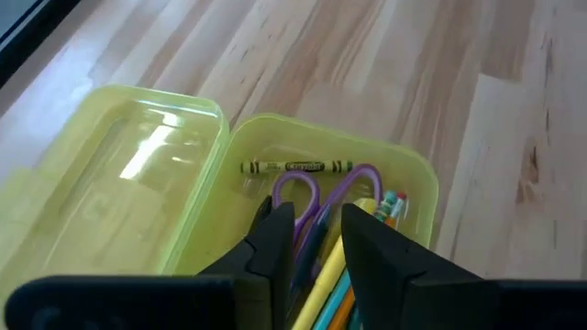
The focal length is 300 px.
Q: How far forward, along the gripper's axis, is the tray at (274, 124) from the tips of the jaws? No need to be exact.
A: About 11 cm.
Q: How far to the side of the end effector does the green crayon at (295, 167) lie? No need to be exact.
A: Close to 1 cm left.
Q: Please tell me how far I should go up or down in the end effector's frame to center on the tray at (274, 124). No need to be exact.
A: Estimate: 1 cm up.
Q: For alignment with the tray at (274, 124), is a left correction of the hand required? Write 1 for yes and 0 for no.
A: 1
